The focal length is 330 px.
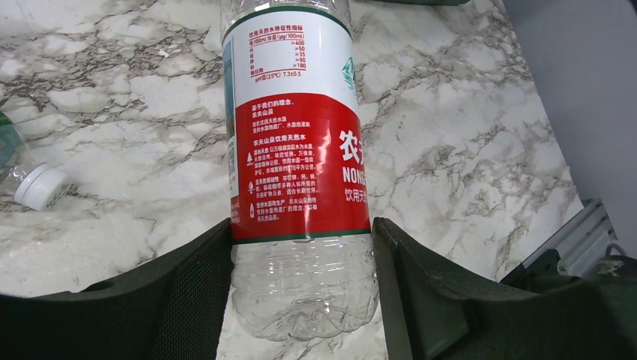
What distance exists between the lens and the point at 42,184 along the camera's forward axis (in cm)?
21.0

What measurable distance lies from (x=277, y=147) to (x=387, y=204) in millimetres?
303

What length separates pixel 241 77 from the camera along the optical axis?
0.419ft

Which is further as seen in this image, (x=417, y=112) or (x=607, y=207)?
(x=607, y=207)

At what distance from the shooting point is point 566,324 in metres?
0.04

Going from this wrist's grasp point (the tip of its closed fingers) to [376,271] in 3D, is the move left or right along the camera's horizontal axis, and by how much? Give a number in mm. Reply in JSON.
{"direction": "right", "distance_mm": 31}

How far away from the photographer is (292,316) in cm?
11.1

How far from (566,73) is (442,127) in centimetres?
35.1

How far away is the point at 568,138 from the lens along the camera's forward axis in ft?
2.15

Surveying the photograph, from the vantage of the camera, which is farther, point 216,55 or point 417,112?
point 417,112

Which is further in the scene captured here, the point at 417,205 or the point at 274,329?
the point at 417,205

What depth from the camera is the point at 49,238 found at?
242 mm

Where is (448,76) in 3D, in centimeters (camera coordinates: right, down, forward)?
(19.9, -16.8, 50.7)

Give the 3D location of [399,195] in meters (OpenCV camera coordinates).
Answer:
(0.099, 0.014, 0.413)

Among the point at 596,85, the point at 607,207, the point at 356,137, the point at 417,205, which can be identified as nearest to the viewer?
the point at 356,137

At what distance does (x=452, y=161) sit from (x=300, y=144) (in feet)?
1.34

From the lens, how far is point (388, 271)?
11.7cm

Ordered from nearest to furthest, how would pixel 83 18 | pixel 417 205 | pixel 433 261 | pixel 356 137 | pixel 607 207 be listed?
pixel 433 261, pixel 356 137, pixel 83 18, pixel 417 205, pixel 607 207

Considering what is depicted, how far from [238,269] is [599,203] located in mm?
796

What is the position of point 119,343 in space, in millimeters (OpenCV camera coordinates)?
(-37, 29, 59)

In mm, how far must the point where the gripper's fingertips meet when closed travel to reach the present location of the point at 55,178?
186

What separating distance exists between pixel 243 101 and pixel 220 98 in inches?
8.61

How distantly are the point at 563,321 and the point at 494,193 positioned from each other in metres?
0.53

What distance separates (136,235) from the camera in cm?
27.0

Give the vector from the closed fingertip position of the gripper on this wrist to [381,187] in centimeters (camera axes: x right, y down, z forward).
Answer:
(8.2, -1.4, 25.3)

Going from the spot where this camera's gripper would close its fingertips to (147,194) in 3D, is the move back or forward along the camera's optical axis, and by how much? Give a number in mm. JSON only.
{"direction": "forward", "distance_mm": 130}

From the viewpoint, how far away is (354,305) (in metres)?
0.12
